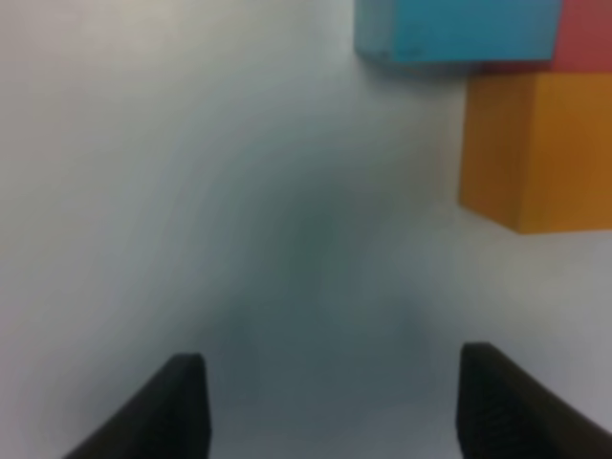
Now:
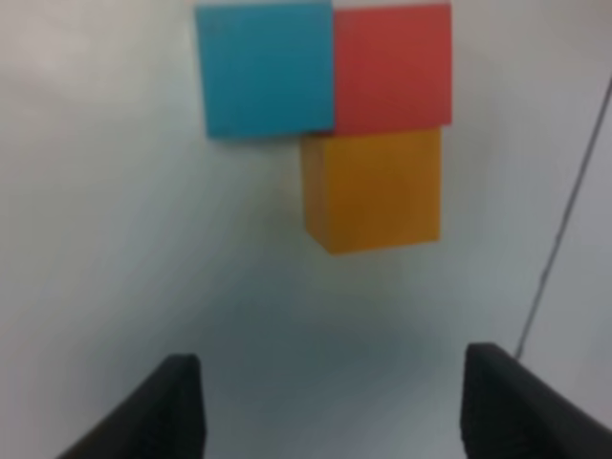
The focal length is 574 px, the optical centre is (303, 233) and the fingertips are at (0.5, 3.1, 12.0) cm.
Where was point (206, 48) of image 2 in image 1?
out of view
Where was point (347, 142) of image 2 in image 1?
[566, 79]
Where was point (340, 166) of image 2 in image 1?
[553, 109]
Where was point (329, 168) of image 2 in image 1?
[538, 110]
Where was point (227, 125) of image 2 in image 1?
[417, 43]
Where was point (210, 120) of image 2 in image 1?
[389, 36]
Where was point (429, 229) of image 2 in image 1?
out of view
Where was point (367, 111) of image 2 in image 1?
[595, 39]
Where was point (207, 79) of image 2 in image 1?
out of view
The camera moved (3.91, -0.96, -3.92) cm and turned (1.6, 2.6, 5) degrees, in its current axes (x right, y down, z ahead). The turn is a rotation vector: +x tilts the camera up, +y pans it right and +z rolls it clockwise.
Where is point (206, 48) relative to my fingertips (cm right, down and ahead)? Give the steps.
Match in image 1: out of view, so can't triangulate
Estimated depth ≈ 16.3 cm
Right of the camera = (x - centre x) * depth / focal length = (206 - 303) * 16.3 / 574 = -2.8 cm
Down from the camera = (y - centre y) * depth / focal length = (48 - 233) * 16.3 / 574 = -5.3 cm
Offset = (right, down, depth) - fingertips = (-2.8, -5.3, 16.3) - (0.5, 3.1, 12.0) = (-3.3, -8.4, 4.3) cm
Would the fingertips close on that exact spot? no
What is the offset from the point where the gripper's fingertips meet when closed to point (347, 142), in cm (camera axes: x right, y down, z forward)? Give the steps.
Match in image 1: (566, 79)
Lens distortion: small
Corrected for the turn = (566, 79) rotated by (-1.6, -2.6, -5) degrees = (520, 78)
Shift in x = 520 - 347 = 173 px
Pixels from centre = 520 - 303 = 217 px
Depth = (focal length * move right - pixels from centre * move ahead) / shift = (574 * 3.91 - 217 * (-3.92)) / 173 = (2244.34 - (-850.64)) / 173 = 3094.98 / 173 = 17.9 cm
Right of the camera = (x - centre x) * depth / focal length = (347 - 303) * 17.9 / 574 = 1.4 cm
Down from the camera = (y - centre y) * depth / focal length = (142 - 233) * 17.9 / 574 = -2.8 cm
Offset = (right, down, depth) - fingertips = (1.4, -2.8, 17.9) - (0.5, 3.1, 12.0) = (0.9, -5.9, 5.9) cm
Would the fingertips close on that exact spot? no
